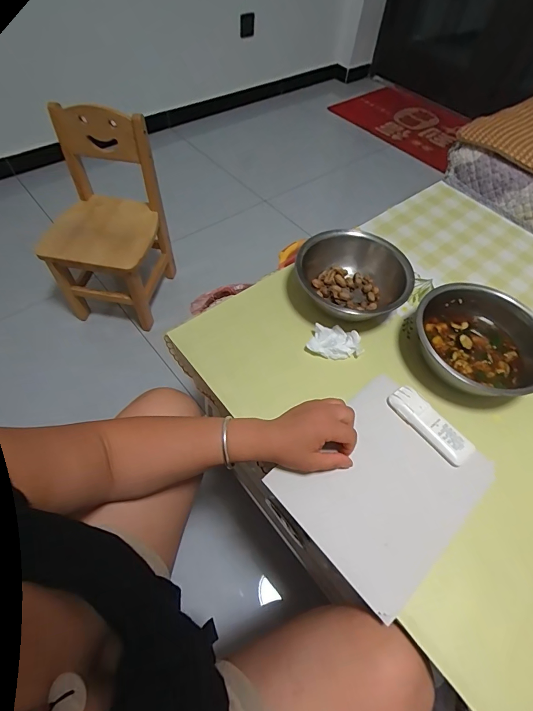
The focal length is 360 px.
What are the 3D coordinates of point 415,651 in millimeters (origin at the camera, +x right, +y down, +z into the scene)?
(159, 315, 386)

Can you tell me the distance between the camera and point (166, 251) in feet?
3.93

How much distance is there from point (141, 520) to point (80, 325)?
0.88 meters

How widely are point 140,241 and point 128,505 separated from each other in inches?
29.45

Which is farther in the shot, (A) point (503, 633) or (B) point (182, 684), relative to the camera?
(A) point (503, 633)

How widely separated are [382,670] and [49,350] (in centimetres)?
123.1

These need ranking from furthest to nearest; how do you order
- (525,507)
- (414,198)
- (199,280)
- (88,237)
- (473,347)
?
(199,280) → (88,237) → (414,198) → (473,347) → (525,507)

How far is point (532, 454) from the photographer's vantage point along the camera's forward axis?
0.52 meters

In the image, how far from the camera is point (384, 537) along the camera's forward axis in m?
0.43

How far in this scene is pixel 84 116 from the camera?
844 millimetres

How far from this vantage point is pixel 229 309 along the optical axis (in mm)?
615

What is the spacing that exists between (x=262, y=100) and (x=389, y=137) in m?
0.76

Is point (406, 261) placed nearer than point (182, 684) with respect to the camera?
No

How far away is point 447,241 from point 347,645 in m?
0.72

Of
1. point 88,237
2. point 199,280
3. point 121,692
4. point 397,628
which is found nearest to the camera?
point 121,692

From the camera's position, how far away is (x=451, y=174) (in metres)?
1.25

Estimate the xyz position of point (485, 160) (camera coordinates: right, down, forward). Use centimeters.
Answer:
(70.9, -62.8, 117.0)

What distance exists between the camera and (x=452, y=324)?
612 millimetres

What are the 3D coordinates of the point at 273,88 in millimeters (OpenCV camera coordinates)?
(41, -1504, 2041)

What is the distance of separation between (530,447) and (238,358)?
449 mm

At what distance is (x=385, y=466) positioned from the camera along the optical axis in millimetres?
483

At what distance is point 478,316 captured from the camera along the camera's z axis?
0.60m

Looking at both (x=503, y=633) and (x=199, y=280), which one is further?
(x=199, y=280)
